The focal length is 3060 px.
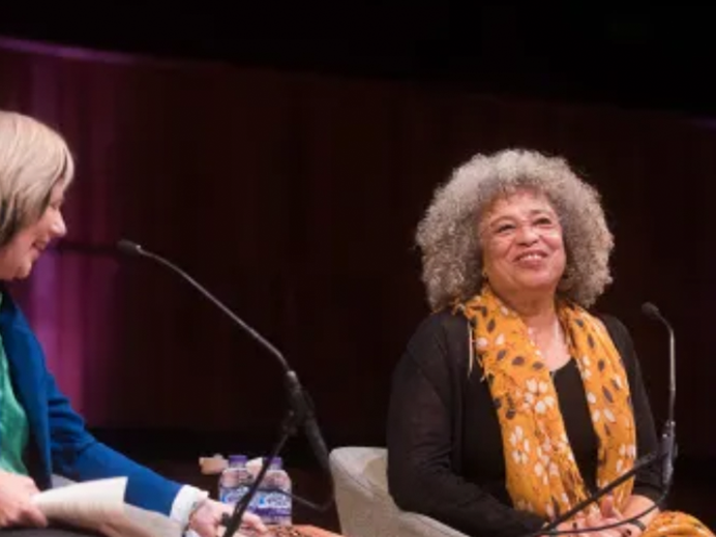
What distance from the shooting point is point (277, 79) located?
13.7 metres

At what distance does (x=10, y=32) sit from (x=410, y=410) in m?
6.25

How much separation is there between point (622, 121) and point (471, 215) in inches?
322

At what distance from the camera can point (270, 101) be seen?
45.1ft

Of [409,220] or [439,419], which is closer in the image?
[439,419]

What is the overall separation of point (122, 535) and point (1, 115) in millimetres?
673

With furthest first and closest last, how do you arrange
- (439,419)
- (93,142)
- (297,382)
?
(93,142), (439,419), (297,382)

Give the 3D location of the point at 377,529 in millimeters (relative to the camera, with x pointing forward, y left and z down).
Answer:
(6282, -39, 535)

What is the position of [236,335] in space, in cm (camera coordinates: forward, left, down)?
(1356, 54, 30)

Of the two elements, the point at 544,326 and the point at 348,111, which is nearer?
the point at 544,326

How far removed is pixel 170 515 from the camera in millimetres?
5140

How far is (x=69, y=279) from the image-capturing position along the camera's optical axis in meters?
12.9

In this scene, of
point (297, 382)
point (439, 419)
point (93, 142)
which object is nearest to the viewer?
point (297, 382)

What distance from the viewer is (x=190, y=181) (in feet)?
44.4

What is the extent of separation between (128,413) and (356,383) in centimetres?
157

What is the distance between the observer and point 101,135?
514 inches

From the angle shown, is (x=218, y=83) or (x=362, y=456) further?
(x=218, y=83)

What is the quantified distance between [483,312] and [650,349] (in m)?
8.84

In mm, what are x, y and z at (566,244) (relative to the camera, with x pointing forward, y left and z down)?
(6875, -468, -53)

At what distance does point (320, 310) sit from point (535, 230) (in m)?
7.54

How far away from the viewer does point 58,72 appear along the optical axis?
12819mm

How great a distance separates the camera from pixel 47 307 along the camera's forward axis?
12771mm

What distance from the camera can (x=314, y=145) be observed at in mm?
13983
